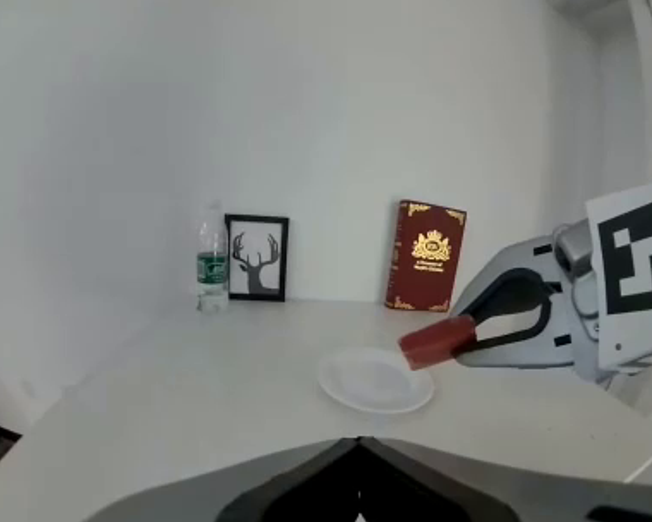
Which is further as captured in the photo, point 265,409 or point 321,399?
point 321,399

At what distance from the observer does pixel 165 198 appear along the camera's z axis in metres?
0.603

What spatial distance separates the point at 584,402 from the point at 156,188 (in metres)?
0.972

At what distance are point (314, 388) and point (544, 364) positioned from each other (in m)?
0.253

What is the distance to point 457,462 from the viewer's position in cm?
17.5

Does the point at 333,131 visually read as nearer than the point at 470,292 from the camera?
No

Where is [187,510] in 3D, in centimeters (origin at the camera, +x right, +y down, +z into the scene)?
(-10.9, 17.7, 12.7)

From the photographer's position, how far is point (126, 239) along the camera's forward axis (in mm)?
606

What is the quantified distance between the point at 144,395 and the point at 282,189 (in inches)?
19.97

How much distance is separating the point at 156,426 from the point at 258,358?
17.5 cm

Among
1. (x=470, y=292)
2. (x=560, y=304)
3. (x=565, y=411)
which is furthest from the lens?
(x=565, y=411)

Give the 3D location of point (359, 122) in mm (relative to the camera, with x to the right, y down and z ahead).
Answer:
(77, -343, 613)

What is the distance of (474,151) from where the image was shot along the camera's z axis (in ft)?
2.104

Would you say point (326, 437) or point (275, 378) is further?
point (275, 378)

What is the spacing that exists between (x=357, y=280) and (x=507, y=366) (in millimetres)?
520

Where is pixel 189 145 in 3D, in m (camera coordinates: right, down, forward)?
(-0.330, -0.287, 0.589)

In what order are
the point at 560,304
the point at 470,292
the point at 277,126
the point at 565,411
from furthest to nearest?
the point at 277,126
the point at 565,411
the point at 470,292
the point at 560,304

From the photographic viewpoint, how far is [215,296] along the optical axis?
0.521 metres

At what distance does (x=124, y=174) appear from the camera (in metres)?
0.582

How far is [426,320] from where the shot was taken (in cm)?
58.3

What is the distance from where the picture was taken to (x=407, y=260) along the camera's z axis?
628 mm

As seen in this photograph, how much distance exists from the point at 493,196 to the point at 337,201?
0.453 meters

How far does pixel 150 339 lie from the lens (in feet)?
1.270
